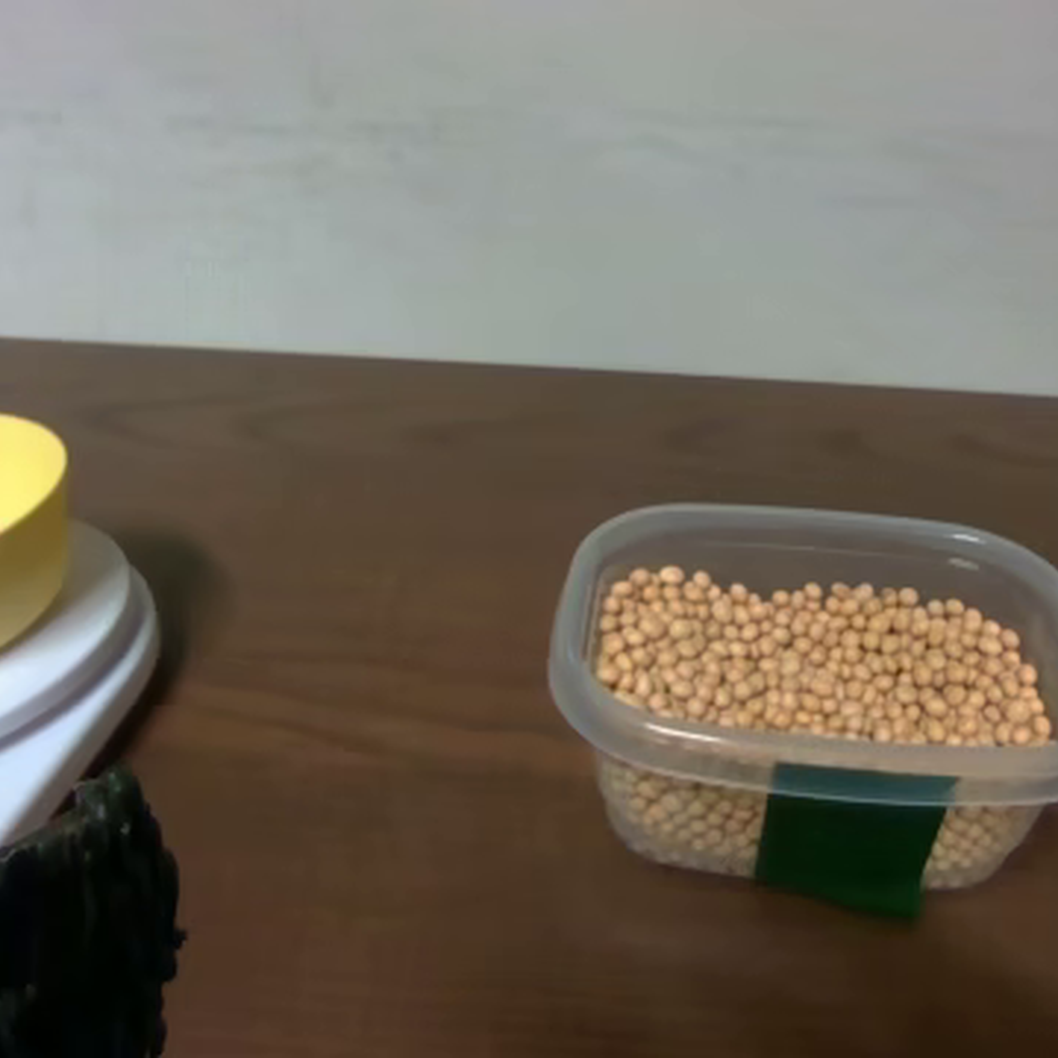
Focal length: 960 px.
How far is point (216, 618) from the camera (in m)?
0.389
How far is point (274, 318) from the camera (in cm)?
61.3
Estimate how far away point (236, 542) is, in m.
0.436
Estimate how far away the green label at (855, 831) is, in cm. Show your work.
Actual size ~ 4.7 cm
Edges: (768, 810), (931, 850)
Size in the image = sqrt((931 - 768)**2 + (850 - 810)**2) = 168 px
Depth = focal length * actual size / size in the image = 960 * 4.7 / 168 = 26.9 cm
